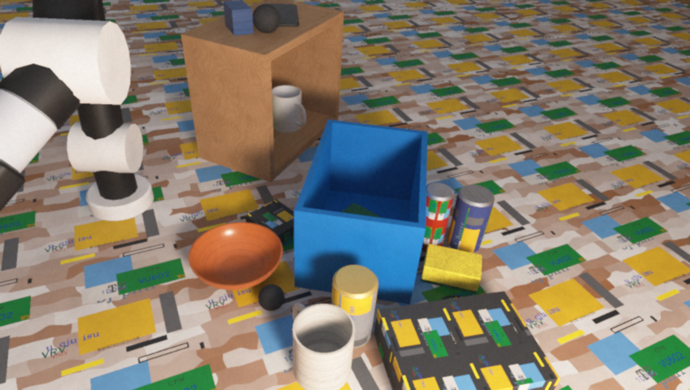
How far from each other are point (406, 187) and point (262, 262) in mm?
350

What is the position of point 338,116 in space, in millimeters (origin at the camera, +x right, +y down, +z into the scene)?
(-19, -214, 1323)

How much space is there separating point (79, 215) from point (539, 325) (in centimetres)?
87.8

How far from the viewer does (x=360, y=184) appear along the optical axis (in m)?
1.047

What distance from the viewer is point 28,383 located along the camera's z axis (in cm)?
67.1

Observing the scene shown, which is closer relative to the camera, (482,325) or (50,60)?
(50,60)

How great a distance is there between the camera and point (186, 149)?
3.850 ft

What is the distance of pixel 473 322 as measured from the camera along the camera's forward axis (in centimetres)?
72.1

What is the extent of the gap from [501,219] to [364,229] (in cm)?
41.2

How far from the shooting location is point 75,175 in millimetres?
1064

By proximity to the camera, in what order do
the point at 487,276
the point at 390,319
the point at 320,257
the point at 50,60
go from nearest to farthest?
the point at 50,60 → the point at 390,319 → the point at 320,257 → the point at 487,276

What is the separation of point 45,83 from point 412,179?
68.8 cm

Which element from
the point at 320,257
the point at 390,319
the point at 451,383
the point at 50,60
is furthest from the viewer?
the point at 320,257

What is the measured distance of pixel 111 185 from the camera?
3.043 ft

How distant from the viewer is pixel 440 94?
1.505m

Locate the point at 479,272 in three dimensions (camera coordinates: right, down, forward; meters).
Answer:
(0.233, 0.134, 0.840)

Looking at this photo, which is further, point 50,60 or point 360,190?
point 360,190

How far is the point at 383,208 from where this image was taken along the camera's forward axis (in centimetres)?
102.6

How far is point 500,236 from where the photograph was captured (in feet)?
3.217

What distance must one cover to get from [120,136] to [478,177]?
774 mm

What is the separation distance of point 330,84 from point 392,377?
0.799 metres

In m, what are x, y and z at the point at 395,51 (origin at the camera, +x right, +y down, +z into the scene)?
(0.187, -0.527, 1.782)

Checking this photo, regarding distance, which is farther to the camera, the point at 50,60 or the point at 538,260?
the point at 538,260
